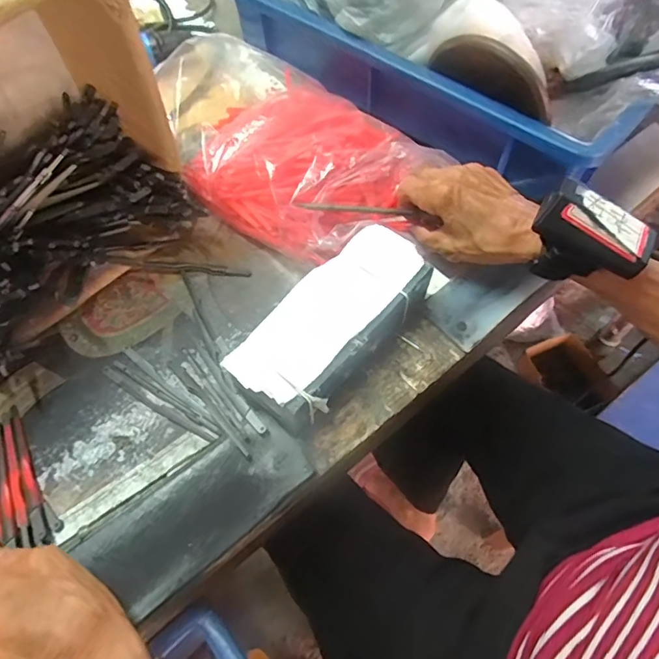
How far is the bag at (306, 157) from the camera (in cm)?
44.2
